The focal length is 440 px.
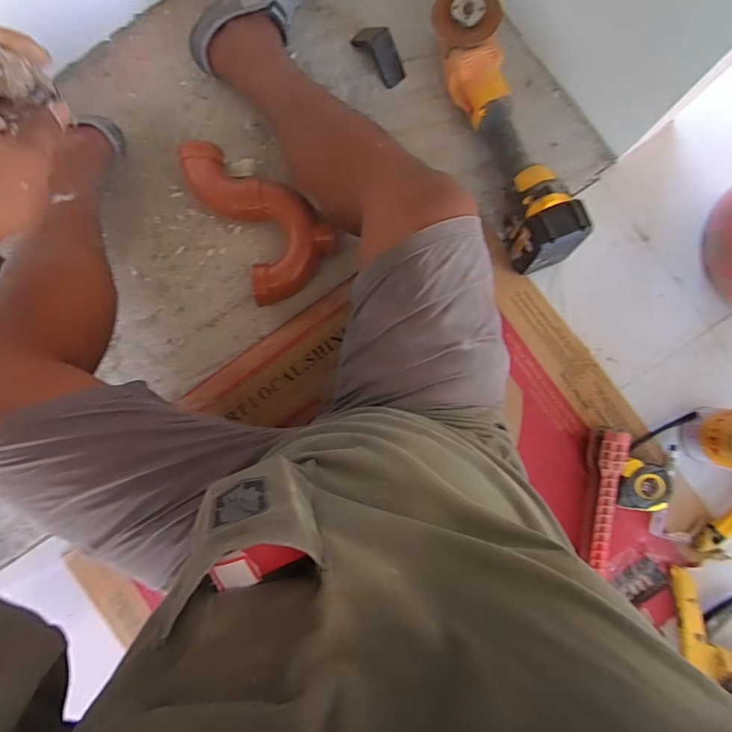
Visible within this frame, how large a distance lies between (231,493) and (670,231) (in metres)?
0.721

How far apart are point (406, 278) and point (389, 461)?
0.739 ft

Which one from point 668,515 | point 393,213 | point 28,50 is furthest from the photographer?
point 668,515

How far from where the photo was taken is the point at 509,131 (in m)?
0.595

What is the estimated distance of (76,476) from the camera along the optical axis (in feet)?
1.435

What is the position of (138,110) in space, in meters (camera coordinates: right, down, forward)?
(-0.357, -0.400, 0.687)

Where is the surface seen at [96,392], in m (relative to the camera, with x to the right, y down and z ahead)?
(-0.298, 0.029, 0.486)

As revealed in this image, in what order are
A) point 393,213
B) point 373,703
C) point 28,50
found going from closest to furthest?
point 373,703
point 28,50
point 393,213

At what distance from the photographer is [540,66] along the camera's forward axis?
658mm

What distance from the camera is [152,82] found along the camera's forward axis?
0.687 m

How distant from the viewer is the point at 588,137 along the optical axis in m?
0.662

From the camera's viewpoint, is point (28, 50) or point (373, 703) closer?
point (373, 703)

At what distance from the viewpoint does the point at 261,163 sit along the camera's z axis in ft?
2.223

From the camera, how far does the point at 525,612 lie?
244 mm

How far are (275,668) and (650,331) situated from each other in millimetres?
691

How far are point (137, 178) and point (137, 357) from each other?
28.0cm

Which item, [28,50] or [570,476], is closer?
[28,50]

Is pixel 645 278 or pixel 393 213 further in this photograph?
pixel 645 278

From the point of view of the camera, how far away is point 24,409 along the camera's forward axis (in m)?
0.432

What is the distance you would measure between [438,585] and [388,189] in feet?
1.339

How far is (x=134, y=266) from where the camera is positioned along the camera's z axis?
683 millimetres

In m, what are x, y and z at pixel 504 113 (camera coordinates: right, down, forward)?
(0.194, -0.353, 0.612)

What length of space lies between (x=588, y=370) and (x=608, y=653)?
50.3 centimetres
